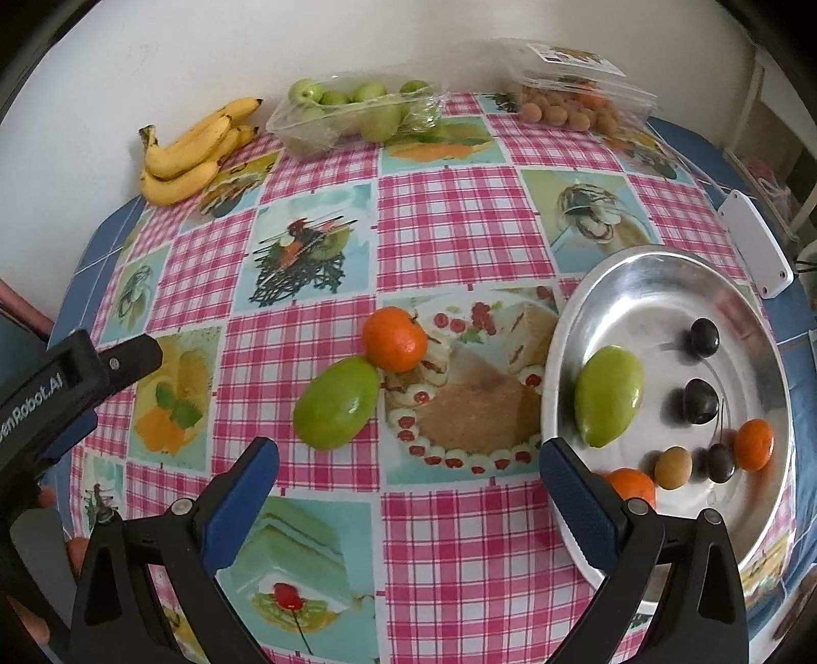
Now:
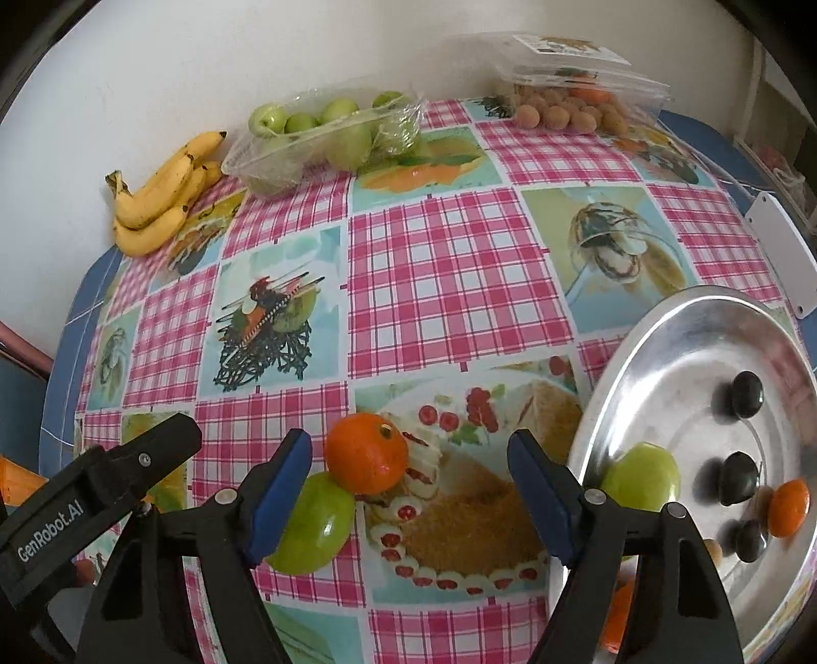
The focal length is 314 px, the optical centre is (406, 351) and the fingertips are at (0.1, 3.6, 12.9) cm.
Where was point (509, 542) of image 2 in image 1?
[507, 426]
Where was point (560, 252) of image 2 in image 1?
[548, 215]
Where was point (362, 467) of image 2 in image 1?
[391, 346]
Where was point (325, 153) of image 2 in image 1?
[361, 125]
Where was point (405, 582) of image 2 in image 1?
[417, 461]
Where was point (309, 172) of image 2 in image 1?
[345, 139]
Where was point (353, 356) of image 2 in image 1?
[381, 276]
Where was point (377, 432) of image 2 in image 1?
[406, 319]
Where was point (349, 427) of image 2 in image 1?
[382, 315]
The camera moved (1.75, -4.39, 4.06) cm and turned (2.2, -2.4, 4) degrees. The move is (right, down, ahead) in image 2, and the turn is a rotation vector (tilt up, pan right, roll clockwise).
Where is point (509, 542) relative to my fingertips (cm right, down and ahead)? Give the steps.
Same point in image 1: (507, 426)
Lens distortion: too large to triangulate
Depth by eye ≈ 11.8 cm
Right of the camera ≈ 4.7 cm
Down from the camera ≈ 8.7 cm
Offset = (right, down, depth) - fingertips = (4.7, 8.7, 11.8) - (0.1, 3.6, 12.9) = (4.6, 5.1, -1.1) cm
Would closing now pinch that exact spot? no
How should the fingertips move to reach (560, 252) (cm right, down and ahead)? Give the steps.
Same point in image 1: (548, 215)
Lens distortion: too large to triangulate
Depth by eye ≈ 16.8 cm
Right of the camera ≈ 9.4 cm
Down from the camera ≈ -6.0 cm
Offset = (right, down, depth) - fingertips = (9.4, -6.0, 16.8) - (0.1, 3.6, 12.9) = (9.3, -9.6, 3.9) cm
Would closing now pinch that exact spot? no
